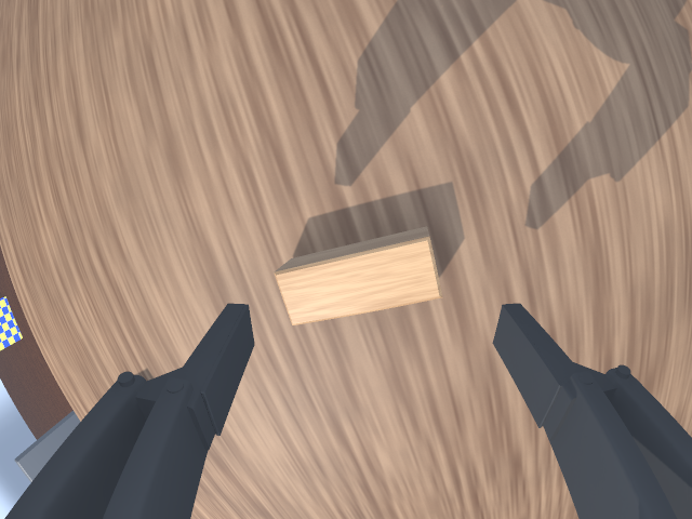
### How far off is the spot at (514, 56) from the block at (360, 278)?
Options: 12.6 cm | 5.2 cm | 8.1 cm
12.6 cm

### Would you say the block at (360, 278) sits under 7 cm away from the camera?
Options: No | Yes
No

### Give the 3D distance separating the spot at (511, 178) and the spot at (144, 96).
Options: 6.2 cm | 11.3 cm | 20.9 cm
20.9 cm

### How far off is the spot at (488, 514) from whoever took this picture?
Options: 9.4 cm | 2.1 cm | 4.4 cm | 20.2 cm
20.2 cm

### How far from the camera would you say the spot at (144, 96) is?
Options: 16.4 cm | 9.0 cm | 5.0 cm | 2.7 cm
16.4 cm

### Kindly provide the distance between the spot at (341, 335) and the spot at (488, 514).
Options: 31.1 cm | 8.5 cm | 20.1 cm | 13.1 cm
20.1 cm

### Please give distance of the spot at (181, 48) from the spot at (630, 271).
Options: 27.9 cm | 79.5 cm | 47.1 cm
27.9 cm

